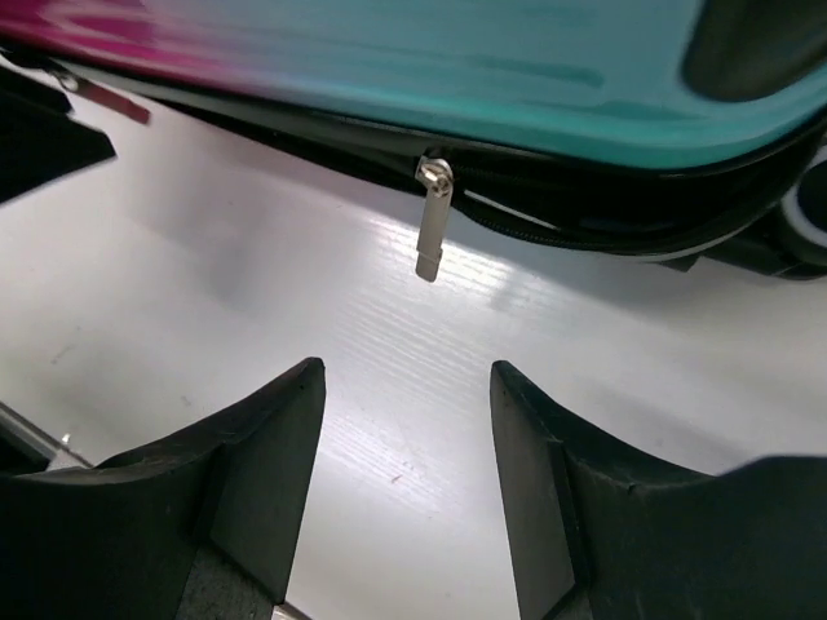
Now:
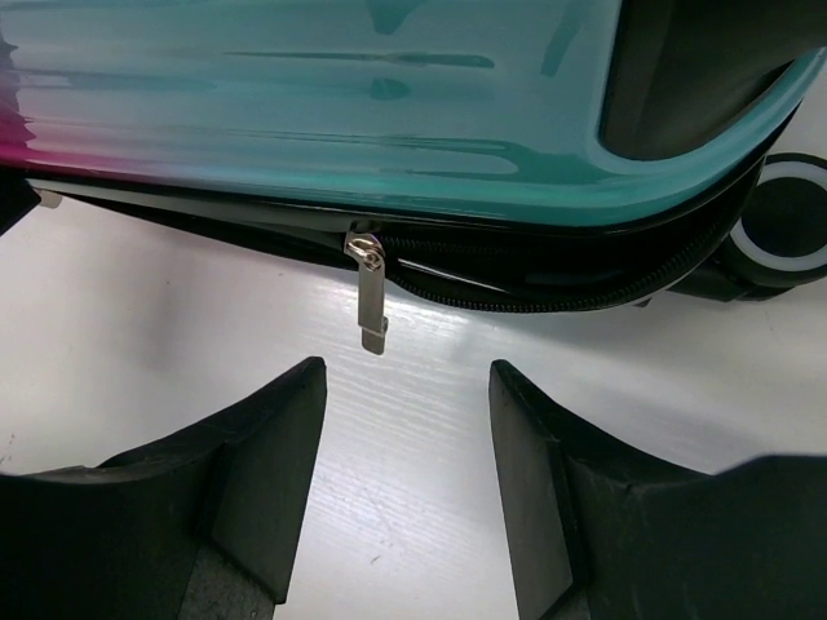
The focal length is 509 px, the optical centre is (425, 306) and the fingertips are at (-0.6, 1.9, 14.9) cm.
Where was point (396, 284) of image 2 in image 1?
[459, 211]
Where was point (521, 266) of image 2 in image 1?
[578, 208]
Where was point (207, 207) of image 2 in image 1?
[288, 121]
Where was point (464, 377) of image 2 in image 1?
[500, 322]
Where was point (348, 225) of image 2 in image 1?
[422, 149]
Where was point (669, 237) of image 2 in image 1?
[723, 194]
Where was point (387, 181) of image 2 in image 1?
[466, 104]
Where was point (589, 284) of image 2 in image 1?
[638, 232]
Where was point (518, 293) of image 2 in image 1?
[569, 235]
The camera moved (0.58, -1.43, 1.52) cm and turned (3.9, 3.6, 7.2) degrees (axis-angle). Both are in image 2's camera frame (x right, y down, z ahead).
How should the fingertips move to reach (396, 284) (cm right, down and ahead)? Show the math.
Match in image 1: (459, 211)
Lens distortion: small
With the camera's turn undone = (459, 211) rotated by (-3.9, -3.6, -7.2) degrees = (417, 245)
Shift in y = 245 - 284 = -39 px
Pixels from centre = 245 - 306 = -61 px
Depth = (focal length × move down - pixels from centre × move ahead) / shift = (509 × (-1.43) - (-61) × 1.52) / (-39) = (-727.87 - (-92.72)) / (-39) = -635.15 / (-39) = 16.3 cm
Right of the camera = (x - centre x) × depth / focal length = (396 - 425) × 16.3 / 509 = -0.9 cm
Down from the camera = (y - centre y) × depth / focal length = (284 - 306) × 16.3 / 509 = -0.7 cm
From the fingertips = (right, down, depth) - fingertips = (-0.9, -0.7, 16.3) - (-0.6, 1.9, 14.9) = (-0.3, -2.6, 1.4) cm
Between the fingers? no
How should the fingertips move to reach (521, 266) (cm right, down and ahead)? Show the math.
Match in image 1: (578, 208)
Lens distortion: small
With the camera's turn undone = (578, 208) rotated by (-3.9, -3.6, -7.2) degrees = (531, 229)
Shift in y = 229 - 266 = -37 px
Pixels from centre = 229 - 306 = -77 px
Depth = (focal length × move down - pixels from centre × move ahead) / shift = (509 × (-1.43) - (-77) × 1.52) / (-37) = (-727.87 - (-117.04)) / (-37) = -610.83 / (-37) = 16.5 cm
Right of the camera = (x - centre x) × depth / focal length = (521 - 425) × 16.5 / 509 = 3.1 cm
Down from the camera = (y - centre y) × depth / focal length = (266 - 306) × 16.5 / 509 = -1.3 cm
From the fingertips = (right, down, depth) - fingertips = (3.1, -1.3, 16.5) - (-0.6, 1.9, 14.9) = (3.7, -3.2, 1.6) cm
Between the fingers? no
